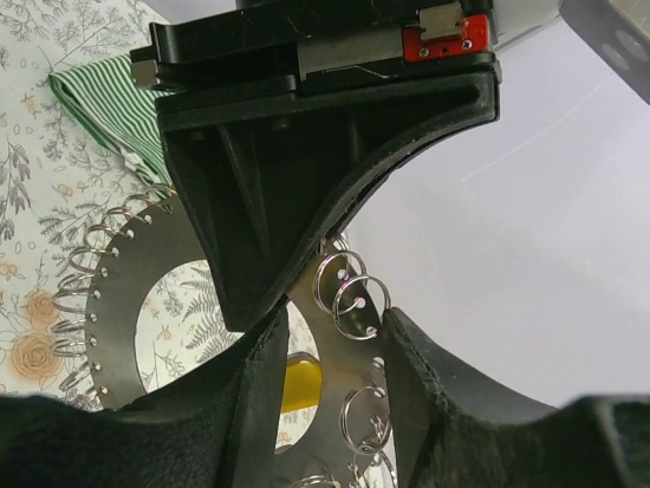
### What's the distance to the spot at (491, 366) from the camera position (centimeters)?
It's about 69.0 cm away.

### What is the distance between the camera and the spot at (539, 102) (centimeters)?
About 77.3 cm.

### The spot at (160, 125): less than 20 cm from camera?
yep

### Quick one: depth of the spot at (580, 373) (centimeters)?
61.7 cm.

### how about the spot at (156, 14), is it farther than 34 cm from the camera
yep

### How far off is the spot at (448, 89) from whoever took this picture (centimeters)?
11.3 cm or so.

